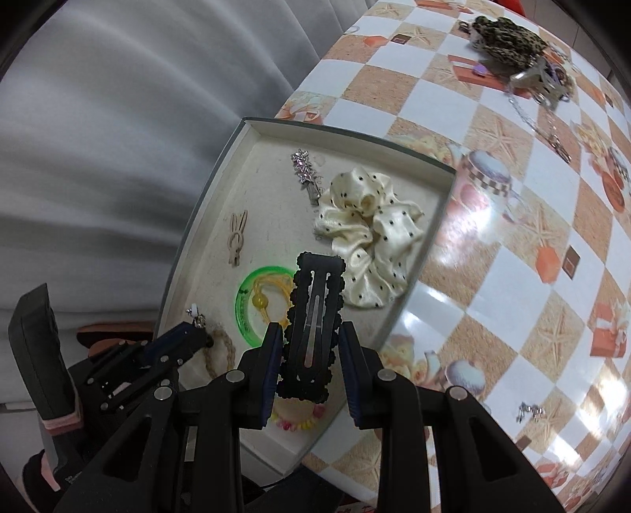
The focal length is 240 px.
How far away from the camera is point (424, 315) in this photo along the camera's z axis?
17.0 centimetres

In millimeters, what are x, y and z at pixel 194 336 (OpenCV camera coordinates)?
(-97, 57, 184)

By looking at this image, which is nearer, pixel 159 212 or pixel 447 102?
pixel 447 102

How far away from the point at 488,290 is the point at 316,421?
182mm

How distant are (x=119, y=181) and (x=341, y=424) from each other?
0.489 m

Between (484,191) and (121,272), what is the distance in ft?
2.214

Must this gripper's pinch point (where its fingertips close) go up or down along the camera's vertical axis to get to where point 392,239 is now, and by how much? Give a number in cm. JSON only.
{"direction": "up", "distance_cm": 5.5}

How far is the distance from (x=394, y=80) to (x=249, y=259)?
0.795 feet

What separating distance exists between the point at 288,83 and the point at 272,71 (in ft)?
0.189

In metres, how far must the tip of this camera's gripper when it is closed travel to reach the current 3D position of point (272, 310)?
0.089

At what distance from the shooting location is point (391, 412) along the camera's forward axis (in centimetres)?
6.2

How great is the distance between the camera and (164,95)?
290 millimetres

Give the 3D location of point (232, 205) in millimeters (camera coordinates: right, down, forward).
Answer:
(-82, -67, 245)

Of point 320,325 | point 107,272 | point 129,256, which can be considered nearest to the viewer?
point 320,325

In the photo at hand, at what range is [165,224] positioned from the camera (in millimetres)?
484

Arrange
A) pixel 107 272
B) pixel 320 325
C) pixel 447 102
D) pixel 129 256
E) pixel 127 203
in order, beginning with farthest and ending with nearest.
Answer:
1. pixel 129 256
2. pixel 107 272
3. pixel 127 203
4. pixel 447 102
5. pixel 320 325

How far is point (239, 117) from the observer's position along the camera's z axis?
0.462 metres

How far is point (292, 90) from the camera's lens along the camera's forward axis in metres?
0.461

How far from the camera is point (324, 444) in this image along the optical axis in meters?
0.186

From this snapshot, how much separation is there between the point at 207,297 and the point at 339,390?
0.166 m

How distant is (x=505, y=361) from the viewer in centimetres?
13.8

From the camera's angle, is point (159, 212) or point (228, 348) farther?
point (159, 212)

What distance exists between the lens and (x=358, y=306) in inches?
7.29

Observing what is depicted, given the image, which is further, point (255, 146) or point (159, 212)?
point (159, 212)

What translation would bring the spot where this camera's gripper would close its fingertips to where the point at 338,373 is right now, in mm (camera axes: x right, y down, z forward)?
(23, 50, 57)

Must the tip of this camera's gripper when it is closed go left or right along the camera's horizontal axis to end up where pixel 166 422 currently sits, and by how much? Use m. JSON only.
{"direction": "left", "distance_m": 0.045}

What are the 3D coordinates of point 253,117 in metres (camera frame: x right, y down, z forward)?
(-0.056, -0.151, 0.205)
